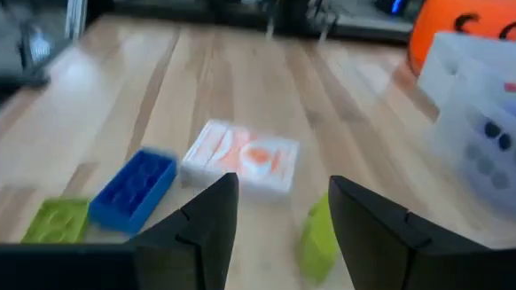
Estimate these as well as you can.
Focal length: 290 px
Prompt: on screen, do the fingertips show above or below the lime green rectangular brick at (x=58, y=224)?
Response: Above.

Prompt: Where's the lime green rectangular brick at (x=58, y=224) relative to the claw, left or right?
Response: Left.

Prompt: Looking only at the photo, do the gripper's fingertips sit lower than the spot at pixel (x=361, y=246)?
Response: No.

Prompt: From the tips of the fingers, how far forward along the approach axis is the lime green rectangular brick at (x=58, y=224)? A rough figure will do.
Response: 0.06 meters.

